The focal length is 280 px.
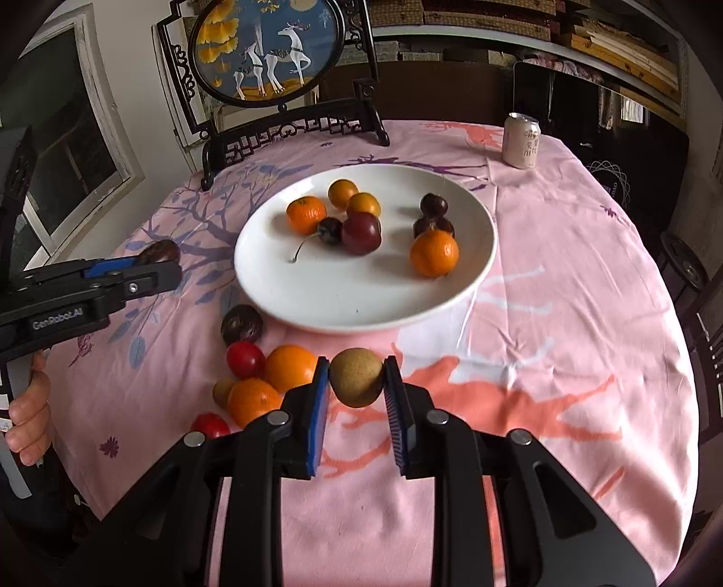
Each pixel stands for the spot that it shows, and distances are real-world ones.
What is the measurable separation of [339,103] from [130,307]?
20.36 inches

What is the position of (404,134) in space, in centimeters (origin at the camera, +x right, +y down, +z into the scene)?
(9.8, -33.5, 50.8)

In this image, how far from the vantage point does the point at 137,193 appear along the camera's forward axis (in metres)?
0.951

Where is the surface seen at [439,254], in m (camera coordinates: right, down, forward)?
(0.065, -0.032, 0.213)

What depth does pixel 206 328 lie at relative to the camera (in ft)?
0.787

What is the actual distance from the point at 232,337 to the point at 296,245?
12.4cm

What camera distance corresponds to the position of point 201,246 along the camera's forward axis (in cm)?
33.6

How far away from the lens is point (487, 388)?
17.2 centimetres

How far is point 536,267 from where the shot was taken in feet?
0.762

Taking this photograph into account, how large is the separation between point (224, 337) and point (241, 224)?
0.647 ft

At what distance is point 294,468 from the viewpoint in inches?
2.50

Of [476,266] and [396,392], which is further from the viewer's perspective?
[476,266]

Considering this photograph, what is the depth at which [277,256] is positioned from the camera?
0.280 m

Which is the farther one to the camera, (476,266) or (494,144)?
(494,144)

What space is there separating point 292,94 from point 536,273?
52.7cm

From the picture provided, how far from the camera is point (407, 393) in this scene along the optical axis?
9.1cm

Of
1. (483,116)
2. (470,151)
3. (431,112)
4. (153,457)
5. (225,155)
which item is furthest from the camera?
(431,112)

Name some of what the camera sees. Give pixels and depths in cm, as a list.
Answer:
- small tan-brown fruit [356,377]: 11.0 cm
- plate [371,312]: 22.1 cm
- dark fruit [242,323]: 21.6 cm
